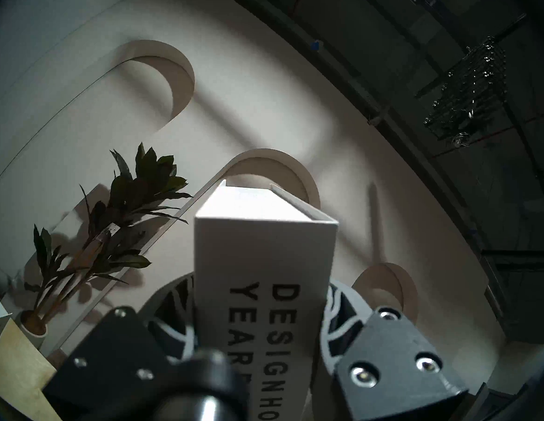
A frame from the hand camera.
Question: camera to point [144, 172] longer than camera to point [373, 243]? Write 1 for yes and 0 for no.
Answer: 0

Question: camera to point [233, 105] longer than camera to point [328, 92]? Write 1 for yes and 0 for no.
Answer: 0

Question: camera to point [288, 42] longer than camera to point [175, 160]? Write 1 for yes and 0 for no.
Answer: 1

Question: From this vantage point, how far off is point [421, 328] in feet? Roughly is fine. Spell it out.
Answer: Six feet

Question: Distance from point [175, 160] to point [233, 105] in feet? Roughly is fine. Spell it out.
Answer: Two feet

